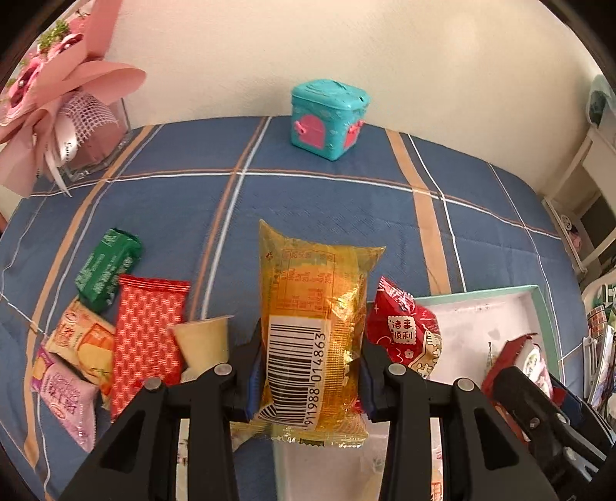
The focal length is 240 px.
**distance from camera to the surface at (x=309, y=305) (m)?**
About 0.084 meters.

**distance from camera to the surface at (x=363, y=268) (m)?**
About 0.096 meters.

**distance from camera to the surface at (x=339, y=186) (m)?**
About 0.242 meters.

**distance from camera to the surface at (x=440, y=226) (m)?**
About 0.229 meters.

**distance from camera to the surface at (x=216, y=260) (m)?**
About 0.187 meters.

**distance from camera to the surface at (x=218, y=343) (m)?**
About 0.133 meters.

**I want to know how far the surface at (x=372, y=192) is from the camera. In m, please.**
Estimated at 0.242 meters.

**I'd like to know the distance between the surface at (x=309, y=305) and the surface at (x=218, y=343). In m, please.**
My estimate is 0.082 meters.

